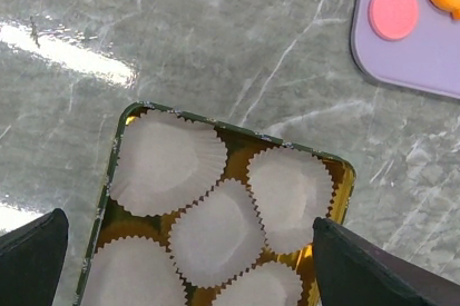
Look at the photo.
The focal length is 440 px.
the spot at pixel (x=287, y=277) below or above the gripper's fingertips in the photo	below
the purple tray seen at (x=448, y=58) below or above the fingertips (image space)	above
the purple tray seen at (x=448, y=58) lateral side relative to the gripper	right
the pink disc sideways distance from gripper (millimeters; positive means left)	-157
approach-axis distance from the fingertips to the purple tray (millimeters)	241
